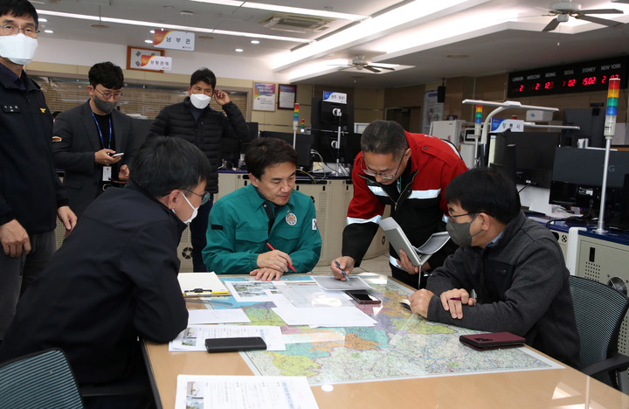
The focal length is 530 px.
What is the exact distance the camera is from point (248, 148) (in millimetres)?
2311

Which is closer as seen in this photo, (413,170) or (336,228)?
(413,170)

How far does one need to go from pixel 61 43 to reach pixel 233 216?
10090mm

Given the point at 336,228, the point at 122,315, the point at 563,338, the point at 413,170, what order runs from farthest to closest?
the point at 336,228
the point at 413,170
the point at 563,338
the point at 122,315

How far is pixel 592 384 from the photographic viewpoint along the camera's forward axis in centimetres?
126

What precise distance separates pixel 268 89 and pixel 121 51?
319 cm

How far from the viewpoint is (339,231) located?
5703 mm

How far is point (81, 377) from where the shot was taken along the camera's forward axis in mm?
1329

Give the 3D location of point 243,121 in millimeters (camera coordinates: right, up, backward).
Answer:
(-538, 624, -4016)

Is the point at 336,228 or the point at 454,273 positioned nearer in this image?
the point at 454,273

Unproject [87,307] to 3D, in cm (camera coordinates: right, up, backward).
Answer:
(-56, -26, -132)

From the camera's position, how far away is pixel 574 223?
3.44 metres

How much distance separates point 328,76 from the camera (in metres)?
10.9

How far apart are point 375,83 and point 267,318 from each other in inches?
423

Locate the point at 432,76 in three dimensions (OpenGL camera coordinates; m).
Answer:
(2.29, 2.47, -10.28)

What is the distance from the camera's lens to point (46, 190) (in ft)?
7.27

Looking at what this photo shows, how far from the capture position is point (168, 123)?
3746 millimetres

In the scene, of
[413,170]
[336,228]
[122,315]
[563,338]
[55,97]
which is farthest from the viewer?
[55,97]

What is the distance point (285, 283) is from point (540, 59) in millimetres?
7262

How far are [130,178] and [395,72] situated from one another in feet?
29.4

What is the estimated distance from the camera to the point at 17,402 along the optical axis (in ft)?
3.31

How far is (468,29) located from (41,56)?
814 centimetres

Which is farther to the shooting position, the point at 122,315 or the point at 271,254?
the point at 271,254
